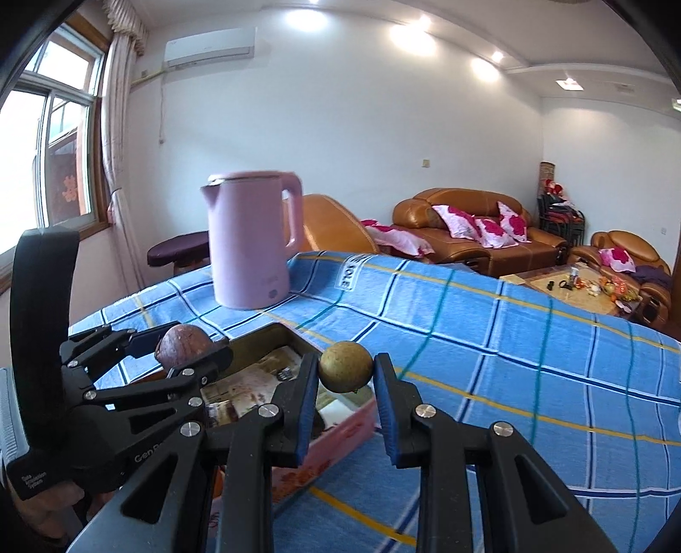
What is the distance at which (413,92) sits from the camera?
202.0 cm

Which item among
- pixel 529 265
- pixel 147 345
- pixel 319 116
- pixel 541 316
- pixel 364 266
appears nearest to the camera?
pixel 147 345

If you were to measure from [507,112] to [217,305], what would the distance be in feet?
13.27

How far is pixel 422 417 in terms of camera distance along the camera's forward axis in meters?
0.07

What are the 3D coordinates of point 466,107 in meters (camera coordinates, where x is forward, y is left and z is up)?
(2.241, -1.436, 2.172)

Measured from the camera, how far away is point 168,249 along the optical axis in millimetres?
1495

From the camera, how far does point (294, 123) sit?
1.86 meters

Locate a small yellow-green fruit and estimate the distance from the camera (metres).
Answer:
(346, 368), 0.107 metres

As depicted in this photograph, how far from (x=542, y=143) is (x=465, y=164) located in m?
2.05

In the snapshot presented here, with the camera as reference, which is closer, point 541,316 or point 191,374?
point 191,374

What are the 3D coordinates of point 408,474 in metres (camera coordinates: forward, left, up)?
(0.162, -0.050, -0.141)

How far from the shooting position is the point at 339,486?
0.16m

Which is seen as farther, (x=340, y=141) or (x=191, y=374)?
(x=340, y=141)

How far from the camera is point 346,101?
189.9 centimetres

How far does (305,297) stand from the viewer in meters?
0.43

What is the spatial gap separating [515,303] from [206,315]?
0.46 metres

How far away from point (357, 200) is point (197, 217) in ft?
4.71

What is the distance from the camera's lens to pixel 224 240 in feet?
1.18
